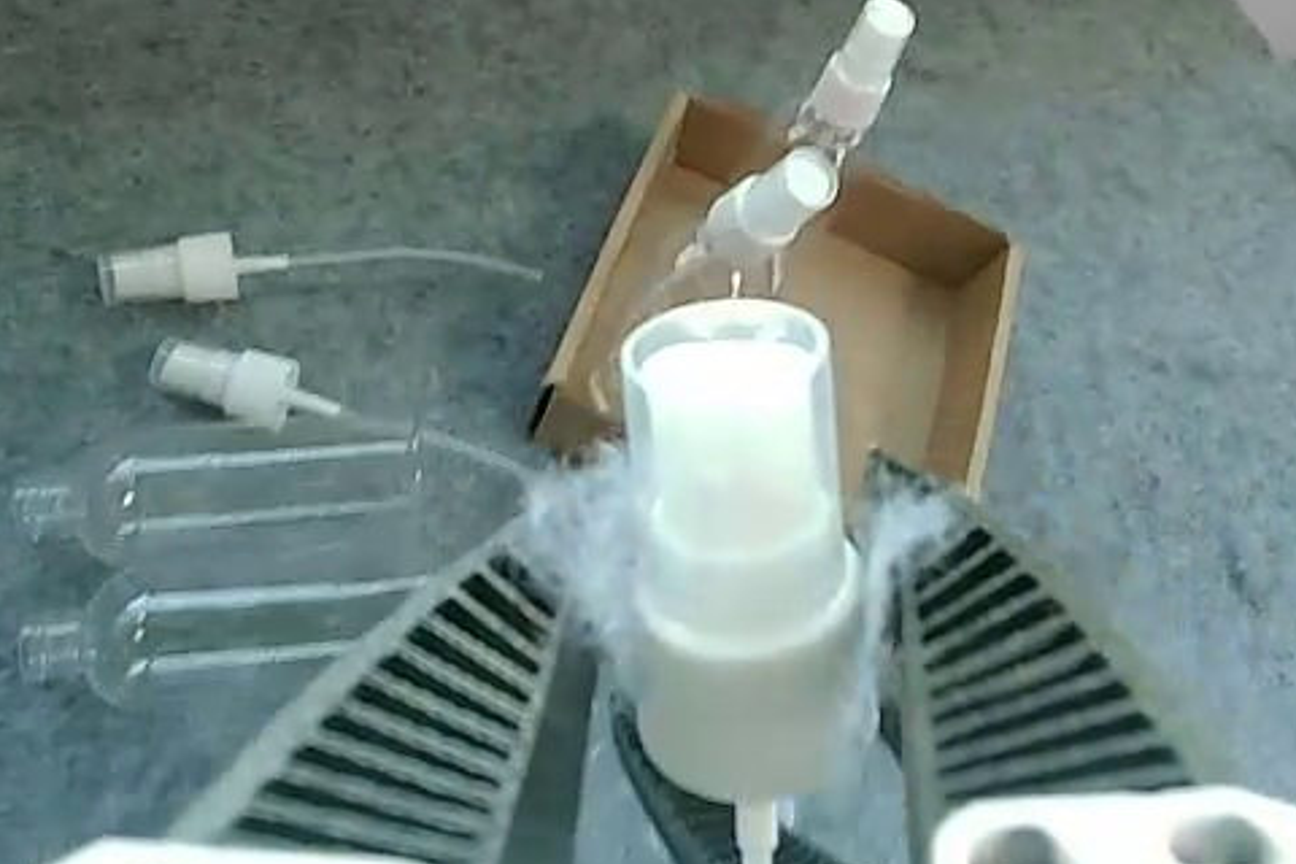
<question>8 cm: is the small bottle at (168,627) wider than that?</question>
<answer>no</answer>
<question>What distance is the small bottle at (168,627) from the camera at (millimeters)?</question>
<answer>365</answer>
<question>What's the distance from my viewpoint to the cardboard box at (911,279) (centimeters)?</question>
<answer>52.2</answer>
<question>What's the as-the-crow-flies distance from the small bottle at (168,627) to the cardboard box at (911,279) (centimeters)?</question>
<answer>31.1</answer>
